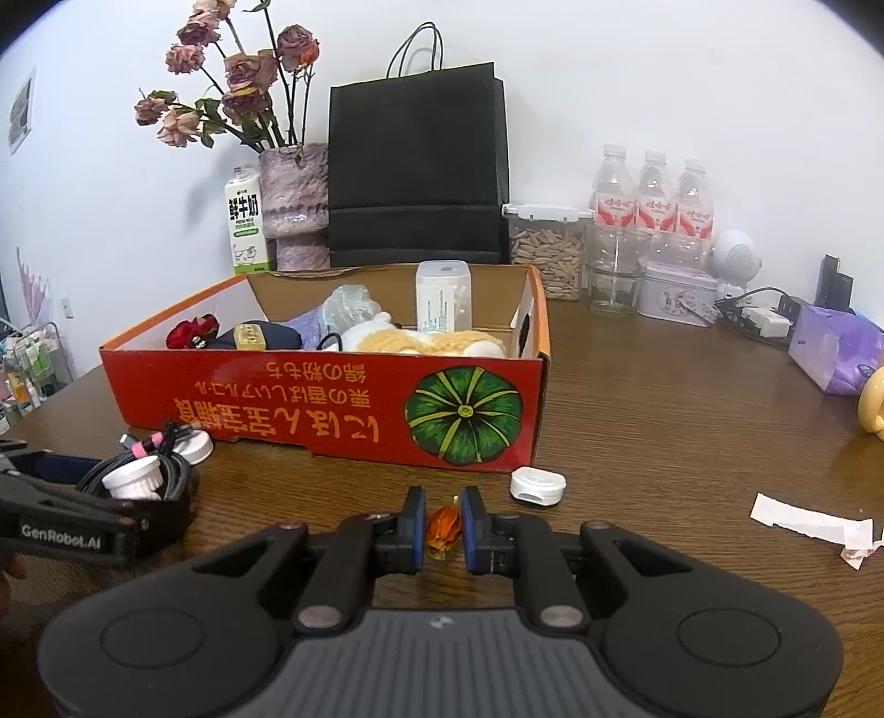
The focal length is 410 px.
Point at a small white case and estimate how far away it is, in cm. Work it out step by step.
Position in the image: (537, 485)
Edge pixels: (510, 480), (564, 493)
Size in pixels = √((564 - 510)² + (493 - 480)²) = 56 px
Actual size ≈ 2.8 cm
Depth = focal length × actual size / size in pixels = 410 × 2.8 / 56 = 20.5 cm
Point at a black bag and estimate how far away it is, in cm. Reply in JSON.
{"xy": [417, 166], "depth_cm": 49.1}
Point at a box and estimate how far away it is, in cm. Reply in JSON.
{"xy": [331, 403], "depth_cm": 21.7}
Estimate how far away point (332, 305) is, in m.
0.35
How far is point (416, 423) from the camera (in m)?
0.21
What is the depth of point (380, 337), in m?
0.25
